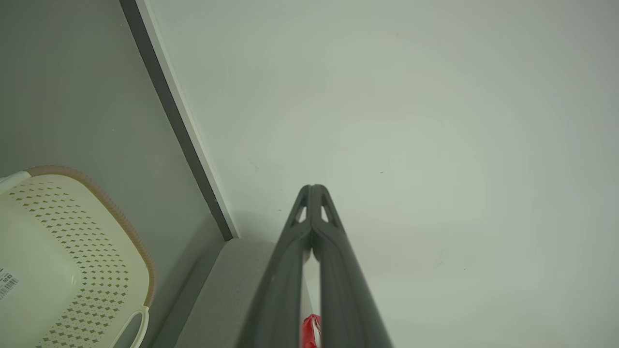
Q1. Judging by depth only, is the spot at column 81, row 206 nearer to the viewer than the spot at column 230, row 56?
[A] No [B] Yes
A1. B

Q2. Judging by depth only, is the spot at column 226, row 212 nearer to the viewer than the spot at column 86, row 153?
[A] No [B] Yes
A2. A

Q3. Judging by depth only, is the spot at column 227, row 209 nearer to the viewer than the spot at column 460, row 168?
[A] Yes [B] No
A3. B

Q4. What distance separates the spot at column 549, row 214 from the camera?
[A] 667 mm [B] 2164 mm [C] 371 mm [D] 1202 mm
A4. A

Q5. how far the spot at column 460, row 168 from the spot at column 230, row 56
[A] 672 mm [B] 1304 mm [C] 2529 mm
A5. A

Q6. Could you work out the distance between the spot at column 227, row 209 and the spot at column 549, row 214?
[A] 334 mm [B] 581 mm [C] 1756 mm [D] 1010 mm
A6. D

